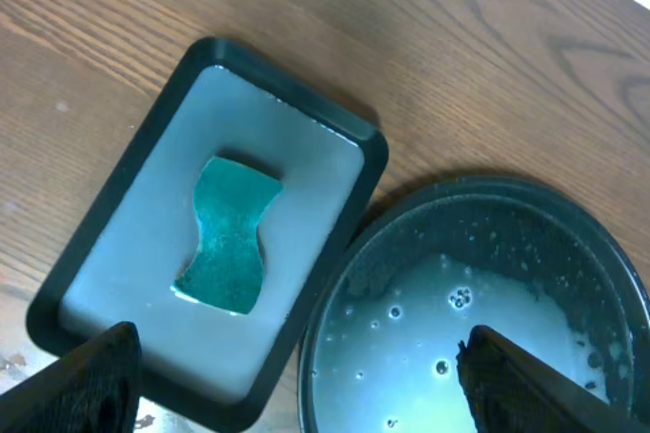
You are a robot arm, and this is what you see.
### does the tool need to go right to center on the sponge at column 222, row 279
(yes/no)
no

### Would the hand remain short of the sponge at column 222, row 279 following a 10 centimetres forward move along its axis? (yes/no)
yes

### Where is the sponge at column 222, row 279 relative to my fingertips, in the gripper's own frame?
left 6.4 centimetres, then down 14.2 centimetres, then forward 21.1 centimetres

